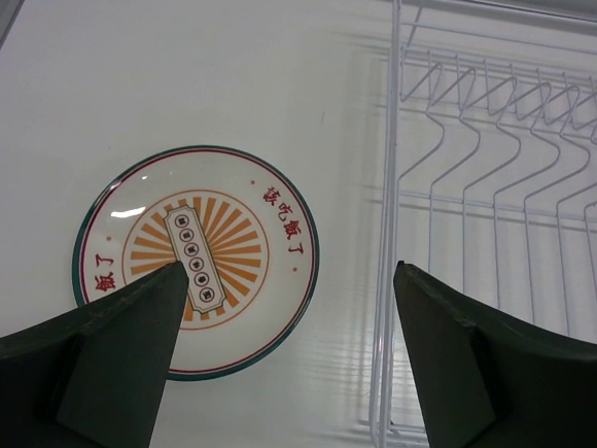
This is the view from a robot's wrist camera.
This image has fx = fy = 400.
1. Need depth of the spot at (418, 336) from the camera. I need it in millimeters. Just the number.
123
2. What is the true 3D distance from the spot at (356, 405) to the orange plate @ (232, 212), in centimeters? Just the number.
19.4
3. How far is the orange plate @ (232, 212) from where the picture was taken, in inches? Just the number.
14.4
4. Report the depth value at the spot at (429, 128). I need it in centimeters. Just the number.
42.4
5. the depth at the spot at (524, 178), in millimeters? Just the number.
382
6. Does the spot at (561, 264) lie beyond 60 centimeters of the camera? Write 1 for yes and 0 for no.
0
